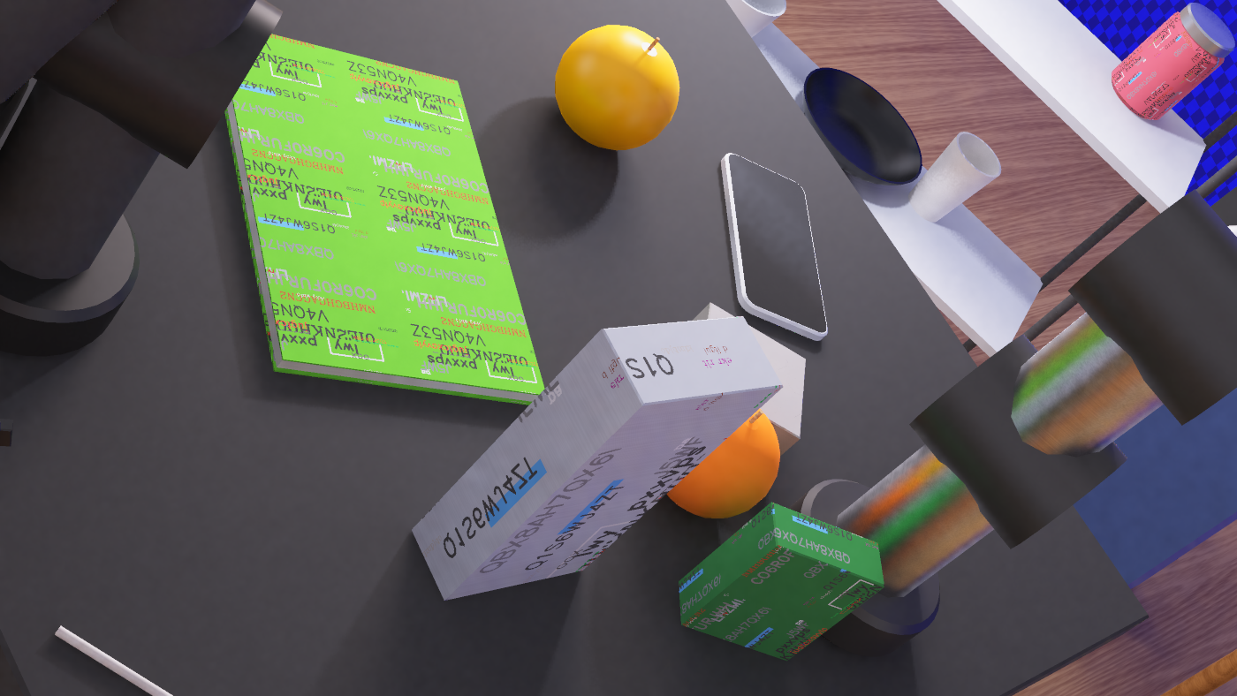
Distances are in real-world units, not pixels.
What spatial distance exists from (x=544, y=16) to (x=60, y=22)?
0.593 m

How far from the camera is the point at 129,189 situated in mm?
795

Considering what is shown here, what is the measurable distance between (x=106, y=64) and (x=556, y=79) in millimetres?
480

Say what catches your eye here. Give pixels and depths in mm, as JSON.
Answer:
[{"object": "phone", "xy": [772, 248], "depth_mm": 1224}]

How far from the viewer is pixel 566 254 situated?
43.57 inches

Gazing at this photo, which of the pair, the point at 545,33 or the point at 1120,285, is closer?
the point at 1120,285

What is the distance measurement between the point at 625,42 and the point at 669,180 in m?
0.112

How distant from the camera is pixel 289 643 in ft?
2.703

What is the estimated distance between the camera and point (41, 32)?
0.691 metres

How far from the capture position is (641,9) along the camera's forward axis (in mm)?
1327

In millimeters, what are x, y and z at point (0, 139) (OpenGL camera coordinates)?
(-310, 104, -903)

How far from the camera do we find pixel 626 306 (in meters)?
1.110

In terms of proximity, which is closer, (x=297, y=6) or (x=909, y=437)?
(x=297, y=6)

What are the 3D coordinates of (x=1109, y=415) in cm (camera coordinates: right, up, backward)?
(24.8, -3.4, -90.7)

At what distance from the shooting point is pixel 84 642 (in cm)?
76.0

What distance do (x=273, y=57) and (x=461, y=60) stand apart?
15.8 cm

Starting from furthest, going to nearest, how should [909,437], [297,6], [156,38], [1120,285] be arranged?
[909,437] > [297,6] > [1120,285] > [156,38]

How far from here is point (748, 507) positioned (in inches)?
39.73
